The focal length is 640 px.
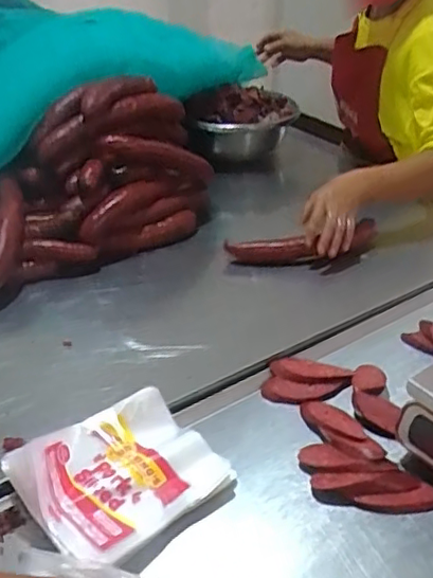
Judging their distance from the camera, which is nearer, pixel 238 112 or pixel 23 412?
pixel 23 412

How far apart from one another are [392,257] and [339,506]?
54.0 centimetres

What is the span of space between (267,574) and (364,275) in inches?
21.87

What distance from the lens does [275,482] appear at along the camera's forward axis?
0.690 metres

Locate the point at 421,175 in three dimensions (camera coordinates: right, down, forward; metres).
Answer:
(0.360, -0.199, 1.129)

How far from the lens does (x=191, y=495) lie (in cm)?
64.9

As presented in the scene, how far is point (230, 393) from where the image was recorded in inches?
31.72

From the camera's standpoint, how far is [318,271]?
1059 millimetres

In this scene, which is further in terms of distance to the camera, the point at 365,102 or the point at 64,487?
the point at 365,102

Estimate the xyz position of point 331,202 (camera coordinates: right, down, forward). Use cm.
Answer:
(19.2, -14.3, 107.5)

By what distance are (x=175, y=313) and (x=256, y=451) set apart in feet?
1.012

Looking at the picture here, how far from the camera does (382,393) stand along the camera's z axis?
31.42 inches

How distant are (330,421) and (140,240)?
0.514m

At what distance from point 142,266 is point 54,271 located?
0.469ft

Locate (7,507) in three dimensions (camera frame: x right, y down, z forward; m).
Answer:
(-0.215, 0.225, 0.660)

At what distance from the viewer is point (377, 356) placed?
2.893ft

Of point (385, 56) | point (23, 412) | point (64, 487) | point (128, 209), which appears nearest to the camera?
point (64, 487)

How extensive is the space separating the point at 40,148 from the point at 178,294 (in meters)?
0.351

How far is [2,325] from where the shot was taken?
95.0 centimetres

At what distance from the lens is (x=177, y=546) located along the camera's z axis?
62.3cm

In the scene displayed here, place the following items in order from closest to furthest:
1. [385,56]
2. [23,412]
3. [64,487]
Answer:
1. [64,487]
2. [23,412]
3. [385,56]

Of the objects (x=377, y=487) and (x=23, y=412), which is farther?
(x=23, y=412)

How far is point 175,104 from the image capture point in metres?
1.193
